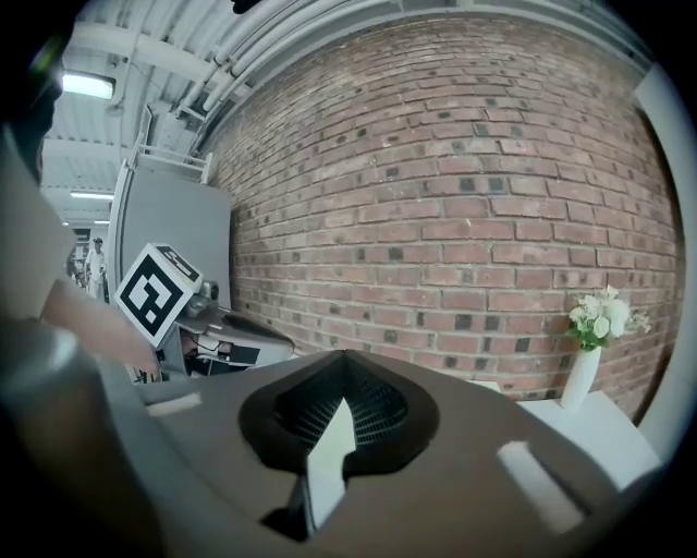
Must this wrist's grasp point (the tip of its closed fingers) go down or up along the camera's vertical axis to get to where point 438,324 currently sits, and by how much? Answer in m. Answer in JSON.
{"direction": "down", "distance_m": 0.078}

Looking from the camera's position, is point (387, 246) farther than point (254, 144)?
No

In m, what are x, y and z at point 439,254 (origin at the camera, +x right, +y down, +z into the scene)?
(0.231, -0.051, 0.385)

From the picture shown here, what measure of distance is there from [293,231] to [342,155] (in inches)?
12.80

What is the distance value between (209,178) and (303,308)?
1.491 m

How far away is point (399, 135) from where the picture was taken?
15.72 inches

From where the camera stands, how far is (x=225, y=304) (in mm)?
720

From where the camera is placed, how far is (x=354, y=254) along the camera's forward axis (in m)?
0.490

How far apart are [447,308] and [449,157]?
406 millimetres

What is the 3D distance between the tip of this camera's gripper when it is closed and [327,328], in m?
0.469

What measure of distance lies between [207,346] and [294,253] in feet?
1.654

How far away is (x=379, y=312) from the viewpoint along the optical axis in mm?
465

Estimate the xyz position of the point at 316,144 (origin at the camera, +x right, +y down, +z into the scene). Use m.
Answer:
(-0.122, -0.502, 0.533)

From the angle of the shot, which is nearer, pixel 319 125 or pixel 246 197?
pixel 319 125

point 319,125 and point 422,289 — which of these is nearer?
point 422,289

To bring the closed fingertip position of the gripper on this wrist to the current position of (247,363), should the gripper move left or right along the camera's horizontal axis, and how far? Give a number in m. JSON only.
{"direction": "left", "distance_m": 0.099}

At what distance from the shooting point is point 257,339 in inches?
6.10

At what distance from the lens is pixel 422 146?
375 mm

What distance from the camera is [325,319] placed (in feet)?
1.814

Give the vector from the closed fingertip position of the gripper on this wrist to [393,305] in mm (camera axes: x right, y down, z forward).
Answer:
(134, 34, 339)

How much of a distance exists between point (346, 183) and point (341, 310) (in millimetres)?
406

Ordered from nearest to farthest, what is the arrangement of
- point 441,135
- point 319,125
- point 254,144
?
point 441,135 < point 319,125 < point 254,144

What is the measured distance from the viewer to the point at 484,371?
0.334 m

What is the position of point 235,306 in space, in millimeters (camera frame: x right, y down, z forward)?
(-656, 189, 844)

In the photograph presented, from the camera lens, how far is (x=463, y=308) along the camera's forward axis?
0.363m

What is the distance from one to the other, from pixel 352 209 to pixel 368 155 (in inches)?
7.33

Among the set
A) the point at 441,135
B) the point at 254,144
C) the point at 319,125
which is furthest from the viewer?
the point at 254,144
